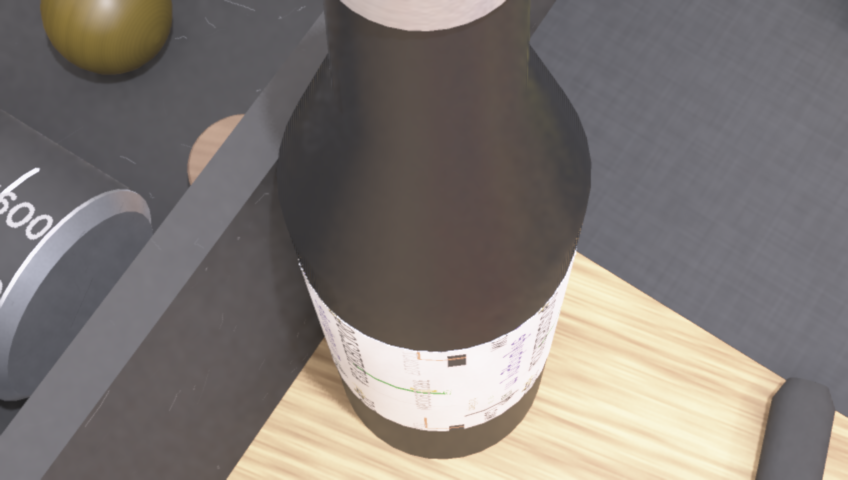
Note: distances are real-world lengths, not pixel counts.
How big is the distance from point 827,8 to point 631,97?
0.073 metres

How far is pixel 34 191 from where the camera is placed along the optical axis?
311 millimetres

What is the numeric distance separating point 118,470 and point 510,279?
0.104 m

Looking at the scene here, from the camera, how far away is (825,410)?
13.34 inches

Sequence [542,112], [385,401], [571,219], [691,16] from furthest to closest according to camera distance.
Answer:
[691,16] > [385,401] > [571,219] > [542,112]

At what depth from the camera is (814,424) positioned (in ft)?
1.106

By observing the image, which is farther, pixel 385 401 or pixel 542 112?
pixel 385 401

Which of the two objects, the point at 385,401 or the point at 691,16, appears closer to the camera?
the point at 385,401

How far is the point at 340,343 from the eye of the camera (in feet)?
0.885

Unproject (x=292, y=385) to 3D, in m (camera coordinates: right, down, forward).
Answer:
(-0.039, 0.043, 0.359)

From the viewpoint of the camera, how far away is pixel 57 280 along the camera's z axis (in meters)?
0.310

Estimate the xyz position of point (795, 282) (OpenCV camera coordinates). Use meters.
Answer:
(0.112, 0.013, 0.366)

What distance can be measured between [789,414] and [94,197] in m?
0.197

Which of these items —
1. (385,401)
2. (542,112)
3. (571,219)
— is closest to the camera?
(542,112)

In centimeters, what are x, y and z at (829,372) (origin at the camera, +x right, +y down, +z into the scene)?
(11.9, 3.9, 35.6)

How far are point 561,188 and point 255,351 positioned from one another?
12.2cm

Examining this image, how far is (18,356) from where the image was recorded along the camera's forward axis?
0.313m

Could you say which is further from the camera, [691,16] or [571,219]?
[691,16]

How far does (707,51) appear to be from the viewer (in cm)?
39.5

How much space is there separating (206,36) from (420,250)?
0.214 m

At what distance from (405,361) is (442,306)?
0.037 meters

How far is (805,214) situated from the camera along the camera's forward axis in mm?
374

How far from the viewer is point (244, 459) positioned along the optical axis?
352 mm
